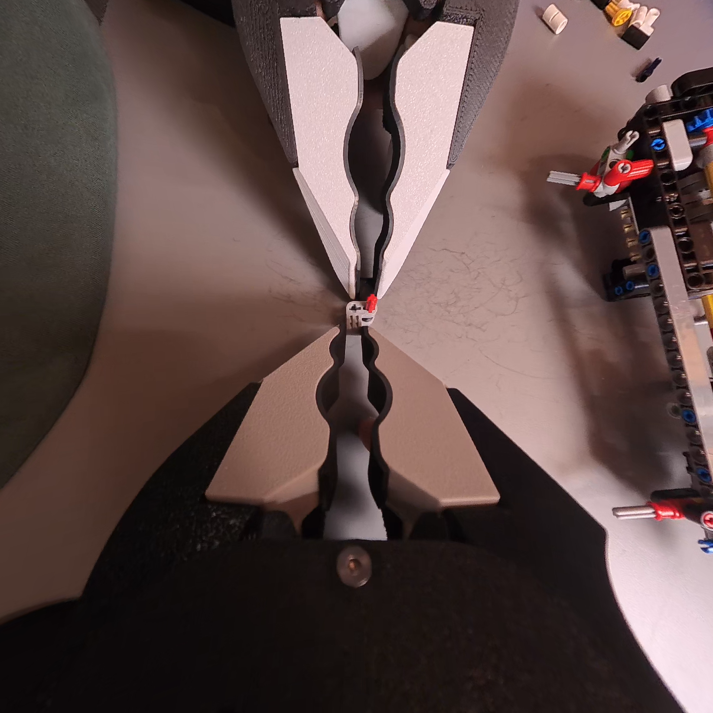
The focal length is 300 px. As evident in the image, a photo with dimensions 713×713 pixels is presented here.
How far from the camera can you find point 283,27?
0.316 feet

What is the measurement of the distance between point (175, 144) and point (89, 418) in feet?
0.53

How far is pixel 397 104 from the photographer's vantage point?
0.11m

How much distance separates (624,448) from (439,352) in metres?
0.11

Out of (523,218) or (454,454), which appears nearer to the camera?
(454,454)

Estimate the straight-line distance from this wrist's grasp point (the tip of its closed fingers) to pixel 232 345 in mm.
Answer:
66

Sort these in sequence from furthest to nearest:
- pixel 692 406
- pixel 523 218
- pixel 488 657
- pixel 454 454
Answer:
pixel 523 218
pixel 692 406
pixel 454 454
pixel 488 657

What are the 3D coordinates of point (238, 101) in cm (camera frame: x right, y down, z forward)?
(-7.3, -15.8, 18.5)

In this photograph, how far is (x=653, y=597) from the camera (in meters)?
0.15

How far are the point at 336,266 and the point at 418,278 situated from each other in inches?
2.02

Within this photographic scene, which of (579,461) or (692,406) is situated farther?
(579,461)

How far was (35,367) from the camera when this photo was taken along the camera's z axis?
13.4 cm

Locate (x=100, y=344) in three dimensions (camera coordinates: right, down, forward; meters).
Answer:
(-0.131, -0.006, 0.153)

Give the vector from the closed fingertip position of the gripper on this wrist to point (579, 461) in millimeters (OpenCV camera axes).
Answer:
(116, 69, 4)

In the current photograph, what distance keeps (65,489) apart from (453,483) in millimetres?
175

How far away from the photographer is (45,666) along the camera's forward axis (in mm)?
111

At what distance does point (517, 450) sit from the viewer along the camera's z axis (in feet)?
0.24

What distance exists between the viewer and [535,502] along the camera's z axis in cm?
6.3

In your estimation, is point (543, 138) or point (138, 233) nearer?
point (138, 233)

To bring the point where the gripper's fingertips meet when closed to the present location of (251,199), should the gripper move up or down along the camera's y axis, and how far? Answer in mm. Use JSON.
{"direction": "up", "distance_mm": 76}

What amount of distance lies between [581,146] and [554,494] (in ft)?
0.78

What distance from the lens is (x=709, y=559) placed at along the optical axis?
0.494 feet

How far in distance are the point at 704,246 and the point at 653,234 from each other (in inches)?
0.82

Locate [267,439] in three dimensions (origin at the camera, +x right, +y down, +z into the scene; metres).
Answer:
(-0.023, 0.021, 0.077)

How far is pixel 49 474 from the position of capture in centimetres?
13.9

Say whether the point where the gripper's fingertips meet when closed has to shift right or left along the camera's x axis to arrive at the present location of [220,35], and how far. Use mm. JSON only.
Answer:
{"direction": "left", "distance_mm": 88}

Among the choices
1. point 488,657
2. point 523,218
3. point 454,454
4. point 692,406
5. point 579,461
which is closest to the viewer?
point 488,657
